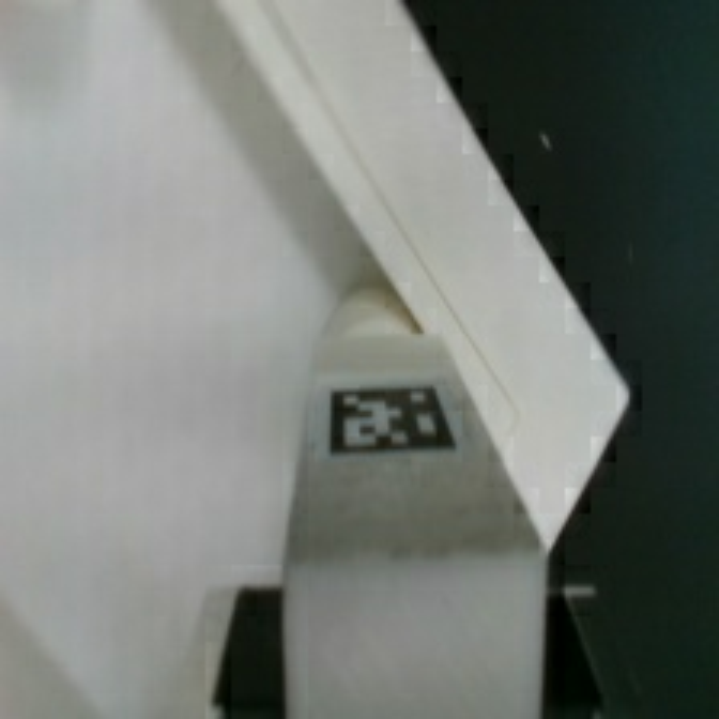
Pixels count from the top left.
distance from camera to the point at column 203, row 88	140 mm
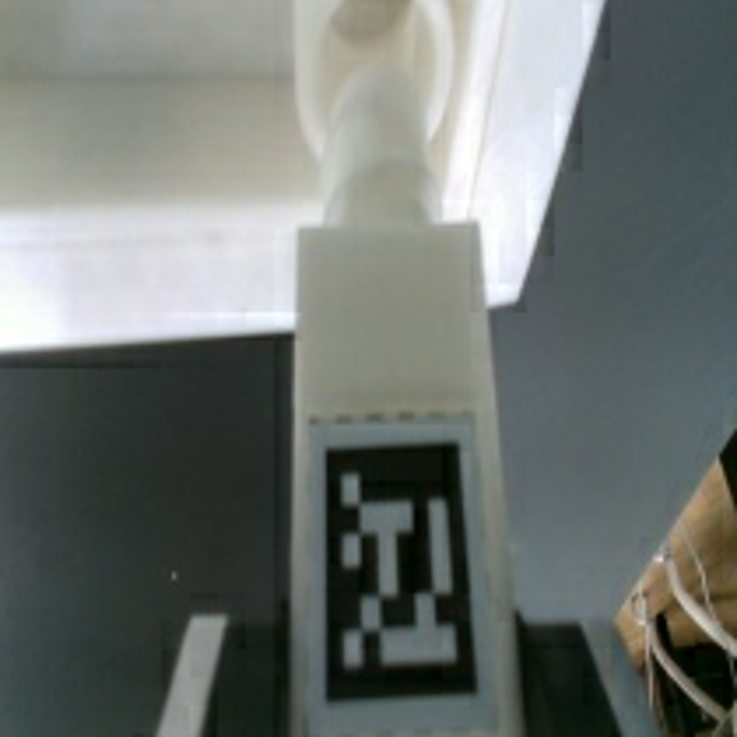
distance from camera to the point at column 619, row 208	188 mm
